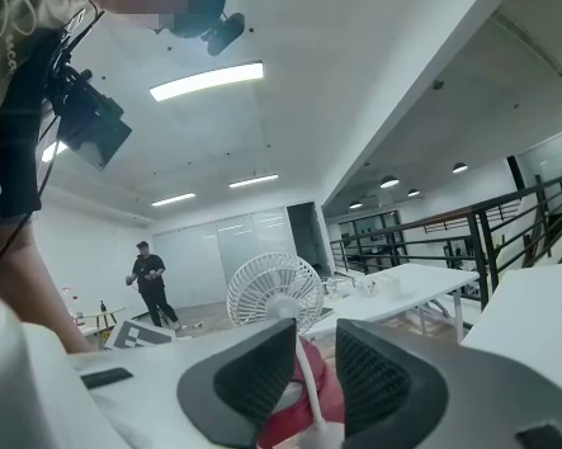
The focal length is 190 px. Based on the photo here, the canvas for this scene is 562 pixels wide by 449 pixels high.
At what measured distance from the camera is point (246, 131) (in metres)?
3.754

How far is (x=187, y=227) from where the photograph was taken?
210.85 inches

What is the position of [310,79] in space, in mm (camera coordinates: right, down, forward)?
(384, -2295, 2548)

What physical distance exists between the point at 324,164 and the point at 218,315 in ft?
13.396

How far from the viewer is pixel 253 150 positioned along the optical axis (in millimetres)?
4552

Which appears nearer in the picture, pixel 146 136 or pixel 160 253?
pixel 146 136

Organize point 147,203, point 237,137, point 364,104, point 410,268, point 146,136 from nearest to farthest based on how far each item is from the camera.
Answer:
point 410,268, point 364,104, point 146,136, point 237,137, point 147,203

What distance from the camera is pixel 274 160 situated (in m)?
5.118

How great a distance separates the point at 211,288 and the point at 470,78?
7544mm

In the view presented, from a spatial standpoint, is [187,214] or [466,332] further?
[187,214]

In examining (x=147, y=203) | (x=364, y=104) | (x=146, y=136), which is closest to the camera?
(x=364, y=104)

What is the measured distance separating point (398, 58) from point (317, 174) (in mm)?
4131

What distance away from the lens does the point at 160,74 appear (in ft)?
6.529

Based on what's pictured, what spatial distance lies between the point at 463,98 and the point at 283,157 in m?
4.567

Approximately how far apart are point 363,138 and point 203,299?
5.408m

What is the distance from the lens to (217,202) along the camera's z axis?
17.758 feet

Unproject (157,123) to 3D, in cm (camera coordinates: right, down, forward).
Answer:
(-222.0, -172.7, 292.6)

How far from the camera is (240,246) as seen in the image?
208.20 inches

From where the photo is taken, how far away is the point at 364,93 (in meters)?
1.907

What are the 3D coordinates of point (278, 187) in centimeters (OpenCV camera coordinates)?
(-8.6, -106.4, 540.6)

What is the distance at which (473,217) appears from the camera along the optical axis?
96.8cm

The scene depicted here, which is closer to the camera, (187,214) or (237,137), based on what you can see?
(237,137)

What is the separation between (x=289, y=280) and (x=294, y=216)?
17.820 feet
